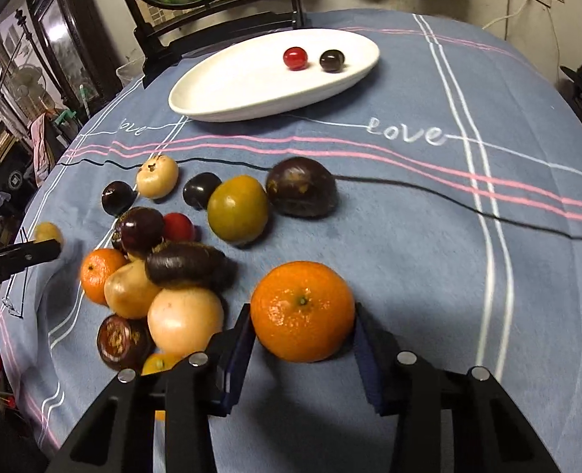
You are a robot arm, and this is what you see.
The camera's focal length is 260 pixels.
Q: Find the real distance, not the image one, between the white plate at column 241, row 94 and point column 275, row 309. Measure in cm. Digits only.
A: 26.0
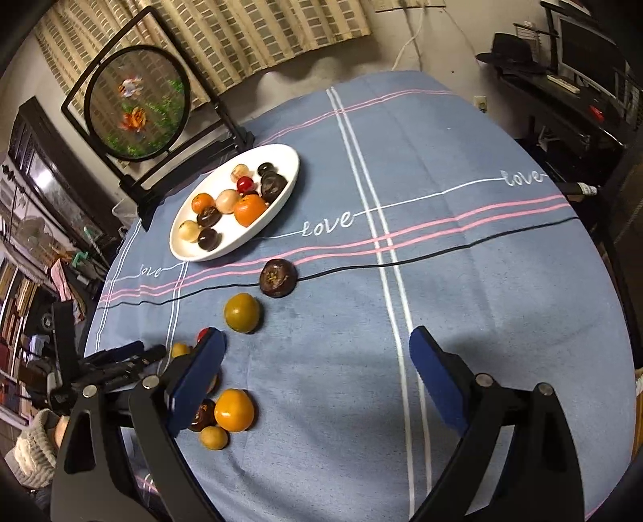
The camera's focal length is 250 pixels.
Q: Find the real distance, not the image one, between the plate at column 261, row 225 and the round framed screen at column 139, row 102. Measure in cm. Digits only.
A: 44.6
